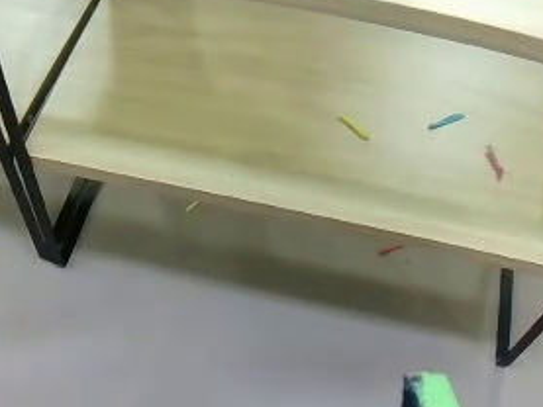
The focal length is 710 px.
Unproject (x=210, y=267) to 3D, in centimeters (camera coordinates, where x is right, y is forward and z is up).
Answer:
(-5.2, 61.2, -5.5)

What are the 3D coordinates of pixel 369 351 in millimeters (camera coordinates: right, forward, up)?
(83, 581, -123)

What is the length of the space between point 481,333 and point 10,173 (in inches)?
16.14

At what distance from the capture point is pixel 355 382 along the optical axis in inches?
22.24

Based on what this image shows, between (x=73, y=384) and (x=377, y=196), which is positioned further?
(x=73, y=384)

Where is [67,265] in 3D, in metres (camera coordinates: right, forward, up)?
(-0.178, 0.601, -0.054)

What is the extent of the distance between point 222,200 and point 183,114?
0.074 metres

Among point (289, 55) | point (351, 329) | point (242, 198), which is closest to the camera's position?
point (242, 198)

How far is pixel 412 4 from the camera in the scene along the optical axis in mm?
311

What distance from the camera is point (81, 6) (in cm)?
55.4

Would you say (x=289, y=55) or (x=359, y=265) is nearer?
(x=289, y=55)

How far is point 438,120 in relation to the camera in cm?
51.0

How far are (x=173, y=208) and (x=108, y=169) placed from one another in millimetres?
180

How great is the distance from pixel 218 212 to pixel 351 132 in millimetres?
188

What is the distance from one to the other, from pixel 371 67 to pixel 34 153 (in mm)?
259

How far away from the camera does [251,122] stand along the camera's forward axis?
49.6 centimetres

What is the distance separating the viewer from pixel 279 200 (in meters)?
0.461

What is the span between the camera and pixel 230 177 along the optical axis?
469 mm

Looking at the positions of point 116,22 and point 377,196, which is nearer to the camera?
point 377,196

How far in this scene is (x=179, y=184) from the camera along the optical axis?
461 mm

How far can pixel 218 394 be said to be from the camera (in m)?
0.551

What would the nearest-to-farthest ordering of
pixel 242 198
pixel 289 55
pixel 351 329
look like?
pixel 242 198, pixel 289 55, pixel 351 329
